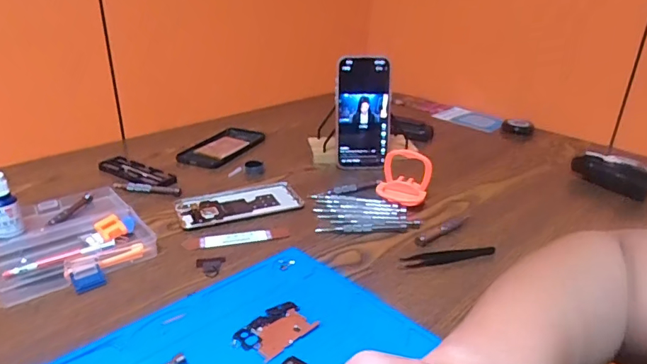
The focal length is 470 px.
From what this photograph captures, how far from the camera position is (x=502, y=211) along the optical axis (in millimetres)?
610

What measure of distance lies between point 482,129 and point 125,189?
0.649 meters

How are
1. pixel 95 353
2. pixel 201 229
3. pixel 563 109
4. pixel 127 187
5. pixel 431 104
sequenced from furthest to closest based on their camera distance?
pixel 431 104 > pixel 563 109 > pixel 127 187 > pixel 201 229 > pixel 95 353

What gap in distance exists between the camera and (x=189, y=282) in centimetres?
46.4

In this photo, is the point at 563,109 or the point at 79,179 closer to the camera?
the point at 79,179

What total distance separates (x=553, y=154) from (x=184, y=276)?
0.638 metres

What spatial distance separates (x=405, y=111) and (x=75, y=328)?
0.811 meters

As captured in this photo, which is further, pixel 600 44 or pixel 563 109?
pixel 563 109

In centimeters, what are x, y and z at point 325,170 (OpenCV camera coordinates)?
(0.4, -1.8, 73.2)

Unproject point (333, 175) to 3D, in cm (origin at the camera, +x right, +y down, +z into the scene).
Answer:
(1.6, -1.0, 72.6)

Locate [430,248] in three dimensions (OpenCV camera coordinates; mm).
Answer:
(117, 72, 517)

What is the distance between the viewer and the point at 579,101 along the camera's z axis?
2.883 feet

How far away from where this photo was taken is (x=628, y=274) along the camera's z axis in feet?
1.121

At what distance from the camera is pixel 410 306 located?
0.442 metres

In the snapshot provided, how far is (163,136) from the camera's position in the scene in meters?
0.815

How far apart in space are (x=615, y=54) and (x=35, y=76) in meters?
0.973

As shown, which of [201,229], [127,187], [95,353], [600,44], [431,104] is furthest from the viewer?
[431,104]

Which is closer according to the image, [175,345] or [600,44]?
[175,345]

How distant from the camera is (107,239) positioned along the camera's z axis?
1.706 feet

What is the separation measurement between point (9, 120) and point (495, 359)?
2.910 feet

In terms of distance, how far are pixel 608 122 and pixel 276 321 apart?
84.7 centimetres

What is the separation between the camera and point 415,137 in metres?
0.850

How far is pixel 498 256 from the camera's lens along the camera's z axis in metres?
0.520
